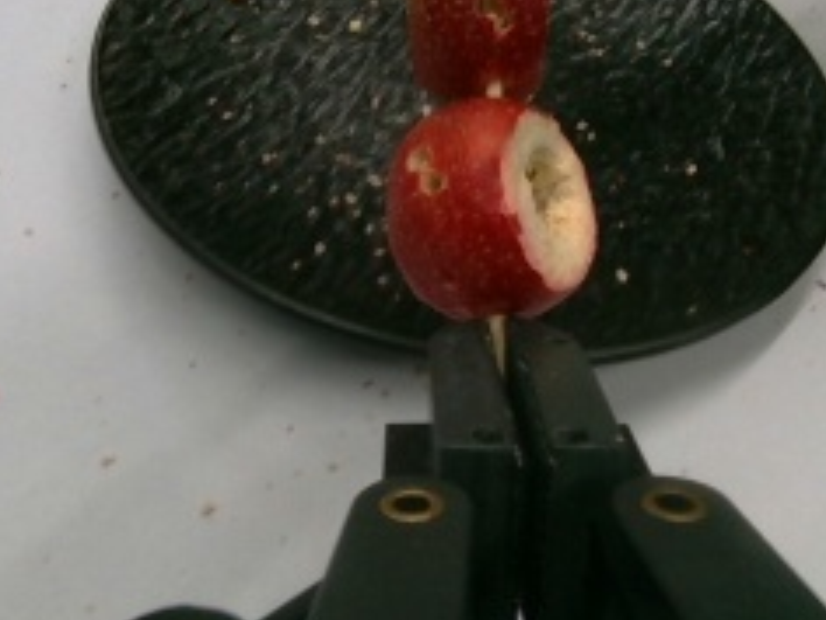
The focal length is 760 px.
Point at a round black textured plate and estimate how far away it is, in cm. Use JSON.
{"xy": [253, 85], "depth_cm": 21.2}
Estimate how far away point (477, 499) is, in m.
0.079
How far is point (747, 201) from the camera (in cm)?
20.2
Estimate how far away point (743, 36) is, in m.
0.241
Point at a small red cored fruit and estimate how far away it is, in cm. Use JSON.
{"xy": [488, 222], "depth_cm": 8.1}
